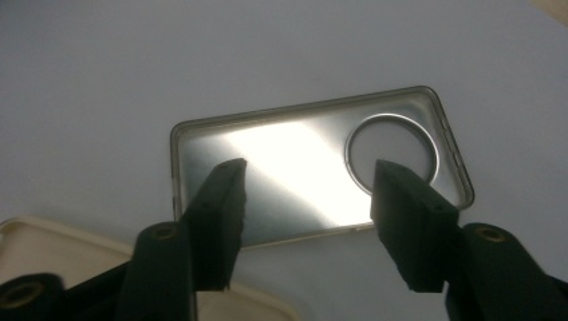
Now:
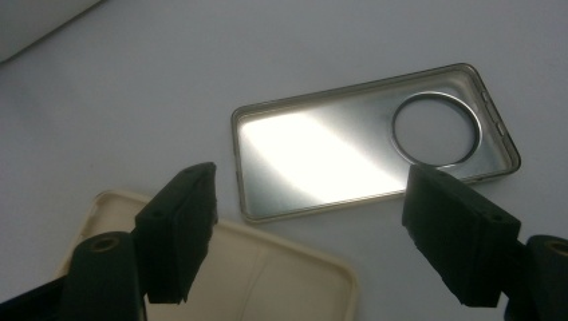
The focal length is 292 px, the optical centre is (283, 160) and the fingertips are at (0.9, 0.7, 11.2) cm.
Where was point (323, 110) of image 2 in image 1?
[275, 129]
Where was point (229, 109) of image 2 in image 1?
[170, 123]
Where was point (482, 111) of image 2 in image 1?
[441, 138]
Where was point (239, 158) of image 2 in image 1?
[178, 181]
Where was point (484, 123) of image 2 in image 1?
[441, 151]
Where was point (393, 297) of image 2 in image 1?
out of view
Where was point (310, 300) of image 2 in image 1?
out of view
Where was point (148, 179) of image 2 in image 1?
[67, 206]
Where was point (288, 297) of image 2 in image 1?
out of view
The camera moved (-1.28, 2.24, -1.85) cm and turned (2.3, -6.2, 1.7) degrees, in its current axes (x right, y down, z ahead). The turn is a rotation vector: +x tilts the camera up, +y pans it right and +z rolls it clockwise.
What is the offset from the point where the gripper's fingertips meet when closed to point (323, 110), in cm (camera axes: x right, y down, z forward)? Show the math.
In image 1: (275, 129)
Lens distortion: small
Without the rotation = (275, 129) rotated by (-2.3, 6.2, -1.7) degrees = (306, 141)
Shift in y = 141 - 110 = 31 px
Pixels from centre = 141 - 160 = -19 px
Depth = (focal length * move down - pixels from centre * move ahead) / shift = (292 * 2.24 - (-19) * (-1.85)) / 31 = (654.08 - 35.15) / 31 = 618.93 / 31 = 20.0 cm
Right of the camera = (x - centre x) * depth / focal length = (323 - 283) * 20.0 / 292 = 2.7 cm
Down from the camera = (y - centre y) * depth / focal length = (110 - 160) * 20.0 / 292 = -3.4 cm
Offset = (right, down, depth) - fingertips = (2.7, -3.4, 20.0) - (0.9, 0.7, 11.2) = (1.8, -4.1, 8.8) cm
Between the fingers? no
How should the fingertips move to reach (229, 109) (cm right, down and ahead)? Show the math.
In image 1: (170, 123)
Lens distortion: small
Without the rotation = (170, 123) rotated by (-2.3, 6.2, -1.7) degrees = (205, 139)
Shift in y = 139 - 109 = 30 px
Pixels from centre = 139 - 160 = -21 px
Depth = (focal length * move down - pixels from centre * move ahead) / shift = (292 * 2.24 - (-21) * (-1.85)) / 30 = (654.08 - 38.85) / 30 = 615.23 / 30 = 20.5 cm
Right of the camera = (x - centre x) * depth / focal length = (229 - 283) * 20.5 / 292 = -3.8 cm
Down from the camera = (y - centre y) * depth / focal length = (109 - 160) * 20.5 / 292 = -3.6 cm
Offset = (right, down, depth) - fingertips = (-3.8, -3.6, 20.5) - (0.9, 0.7, 11.2) = (-4.7, -4.3, 9.3) cm
Between the fingers? no
